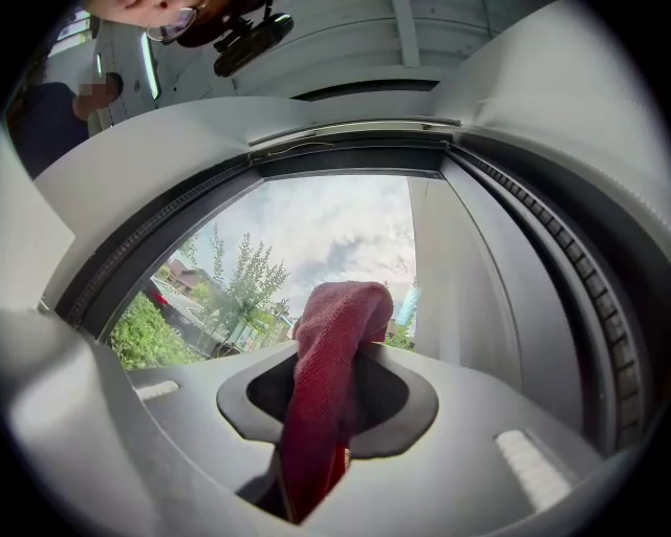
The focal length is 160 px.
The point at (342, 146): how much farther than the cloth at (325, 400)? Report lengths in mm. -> Roughly 325 mm.
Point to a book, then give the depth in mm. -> I'd need a view that shows the book, and this one doesn't.
